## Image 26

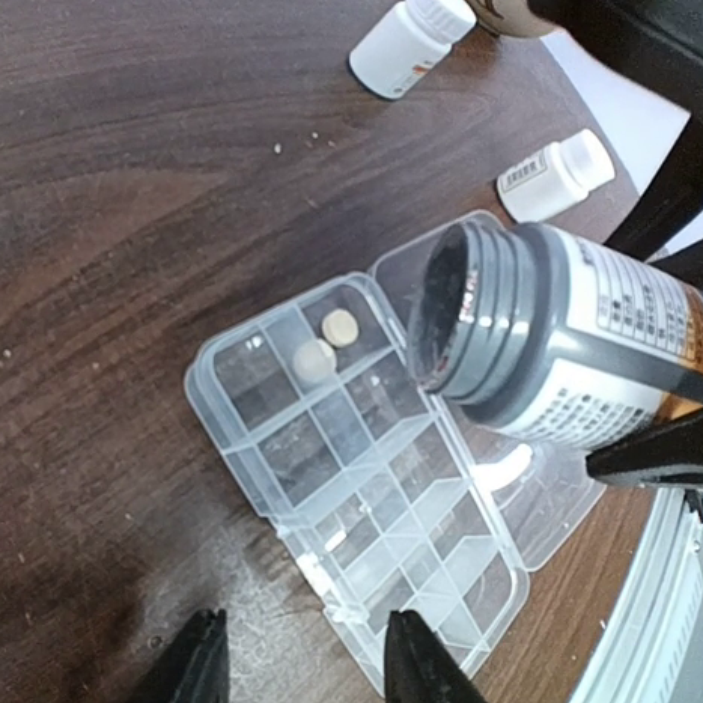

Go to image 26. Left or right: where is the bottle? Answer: Right.
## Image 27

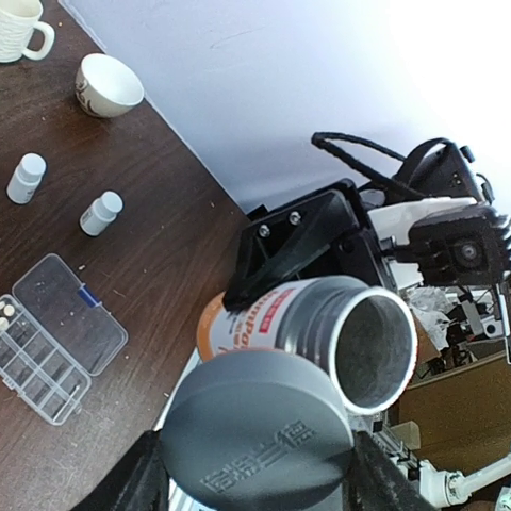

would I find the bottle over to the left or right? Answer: Left.
